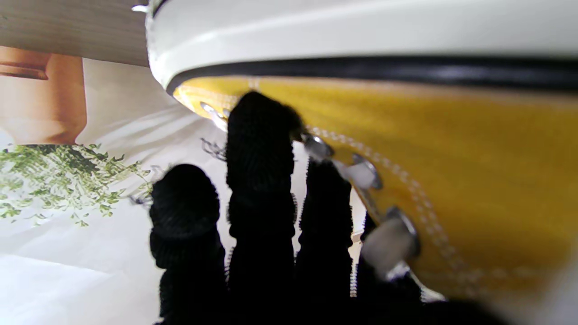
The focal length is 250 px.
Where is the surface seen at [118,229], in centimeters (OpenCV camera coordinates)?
(-26.0, 9.6, 37.8)

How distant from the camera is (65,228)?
1.110 feet

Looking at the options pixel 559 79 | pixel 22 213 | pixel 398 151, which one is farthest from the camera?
pixel 22 213

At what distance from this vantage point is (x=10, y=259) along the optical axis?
31.0cm

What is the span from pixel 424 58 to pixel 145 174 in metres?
0.417

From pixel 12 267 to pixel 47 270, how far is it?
0.036 m

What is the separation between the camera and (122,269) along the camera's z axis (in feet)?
1.297

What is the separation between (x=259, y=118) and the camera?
72 mm

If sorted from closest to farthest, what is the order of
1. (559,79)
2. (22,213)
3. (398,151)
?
(559,79)
(398,151)
(22,213)

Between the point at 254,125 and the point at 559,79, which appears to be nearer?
the point at 559,79

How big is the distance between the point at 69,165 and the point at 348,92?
401mm

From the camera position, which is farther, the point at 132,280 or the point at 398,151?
the point at 132,280

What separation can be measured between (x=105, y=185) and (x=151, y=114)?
121mm

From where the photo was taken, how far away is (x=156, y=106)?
1.195 ft

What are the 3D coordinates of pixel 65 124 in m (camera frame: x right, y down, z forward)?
(-0.277, -0.053, 0.305)

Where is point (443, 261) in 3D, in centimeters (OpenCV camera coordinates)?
(4.1, 2.4, 6.3)

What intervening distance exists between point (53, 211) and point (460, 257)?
0.444 metres

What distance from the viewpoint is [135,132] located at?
1.180ft

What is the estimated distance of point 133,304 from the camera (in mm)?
415

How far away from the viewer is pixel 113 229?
1.227ft

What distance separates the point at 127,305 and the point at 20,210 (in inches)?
8.59

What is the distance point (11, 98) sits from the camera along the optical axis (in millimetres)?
264

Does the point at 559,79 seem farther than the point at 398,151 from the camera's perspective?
No
